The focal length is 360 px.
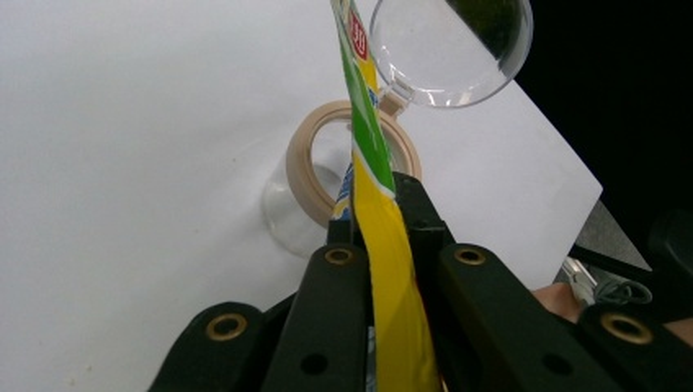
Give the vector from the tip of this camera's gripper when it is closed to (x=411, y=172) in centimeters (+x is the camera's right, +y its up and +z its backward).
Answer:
(2.9, 1.6, -10.2)

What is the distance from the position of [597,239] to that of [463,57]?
59.29 inches

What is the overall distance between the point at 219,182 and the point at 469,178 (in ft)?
0.774

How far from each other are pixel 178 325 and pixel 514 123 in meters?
0.388

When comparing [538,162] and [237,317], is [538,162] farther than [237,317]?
Yes

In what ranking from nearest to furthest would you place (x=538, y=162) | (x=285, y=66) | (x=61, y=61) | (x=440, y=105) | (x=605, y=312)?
1. (x=605, y=312)
2. (x=440, y=105)
3. (x=61, y=61)
4. (x=285, y=66)
5. (x=538, y=162)

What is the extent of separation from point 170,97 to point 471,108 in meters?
0.295

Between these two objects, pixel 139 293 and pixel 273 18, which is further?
pixel 273 18

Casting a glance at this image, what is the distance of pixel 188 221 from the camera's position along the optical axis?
0.240 m

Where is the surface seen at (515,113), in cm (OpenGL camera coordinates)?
(19.8, 9.7, -41.3)

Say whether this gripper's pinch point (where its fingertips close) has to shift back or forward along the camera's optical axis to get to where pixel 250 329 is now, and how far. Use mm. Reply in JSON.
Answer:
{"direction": "back", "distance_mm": 52}

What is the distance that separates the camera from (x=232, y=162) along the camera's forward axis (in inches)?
10.46

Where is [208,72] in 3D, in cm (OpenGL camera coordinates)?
(-11.0, 9.9, -28.1)

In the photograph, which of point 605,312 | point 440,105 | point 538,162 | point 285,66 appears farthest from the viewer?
point 538,162

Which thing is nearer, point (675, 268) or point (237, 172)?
point (237, 172)

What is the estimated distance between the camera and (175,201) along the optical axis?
0.241 metres

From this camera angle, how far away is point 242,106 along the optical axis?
28.3 cm

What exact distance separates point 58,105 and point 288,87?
16.2 cm

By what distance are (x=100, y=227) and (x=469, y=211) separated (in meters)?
0.298

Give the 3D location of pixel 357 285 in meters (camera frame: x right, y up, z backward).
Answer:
(0.002, -0.017, -0.068)

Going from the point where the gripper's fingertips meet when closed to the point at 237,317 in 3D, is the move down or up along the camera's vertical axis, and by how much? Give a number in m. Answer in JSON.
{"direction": "down", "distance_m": 0.020}

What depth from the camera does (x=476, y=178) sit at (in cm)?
35.7

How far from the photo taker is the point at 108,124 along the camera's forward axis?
24.0 centimetres

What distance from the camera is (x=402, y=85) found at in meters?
0.211

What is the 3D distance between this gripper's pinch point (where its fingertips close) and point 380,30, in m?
0.118

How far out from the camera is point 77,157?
0.741ft

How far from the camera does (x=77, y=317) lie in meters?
0.200
